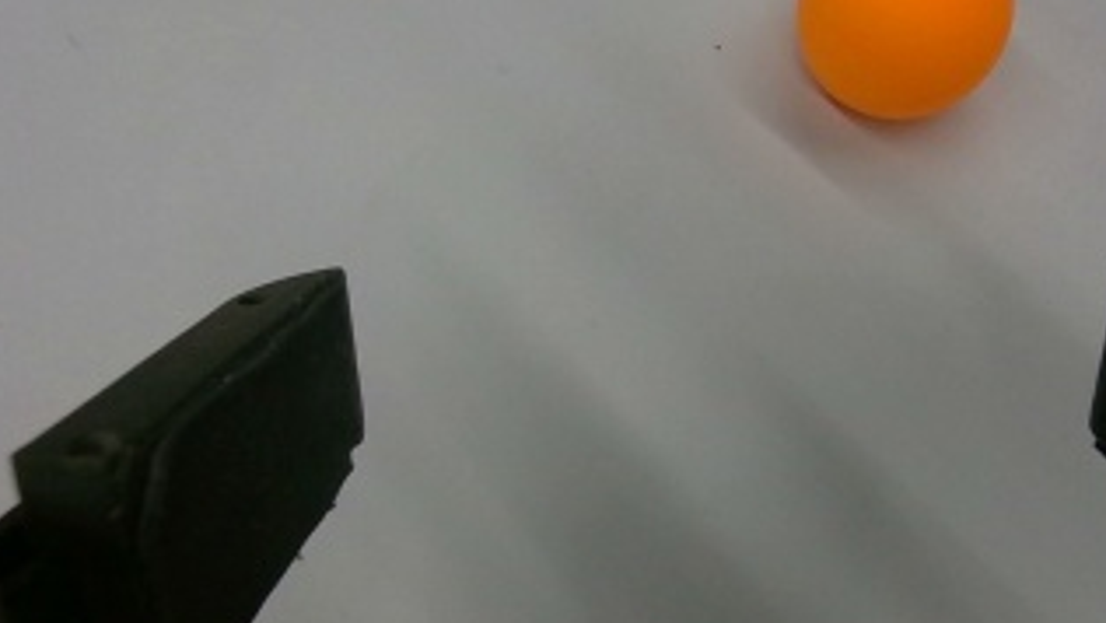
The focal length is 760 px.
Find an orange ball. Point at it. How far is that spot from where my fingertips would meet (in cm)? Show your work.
Where the fingertips would meet: at (720, 292), depth ≈ 11.2 cm
Orange ball: at (904, 5), depth ≈ 12.9 cm
Forward = object depth - fingertip depth = 12.9 - 11.2 = 1.7 cm
Right of the fingertips ≈ 3.3 cm
Down from the fingertips ≈ -4.8 cm
Distance = sqrt(forward^2 + right^2 + down^2) = sqrt(1.7^2 + 3.3^2 + (-4.8)^2) = 6.1 cm
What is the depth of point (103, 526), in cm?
5.3
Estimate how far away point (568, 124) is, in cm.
15.5
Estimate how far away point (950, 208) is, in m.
0.150
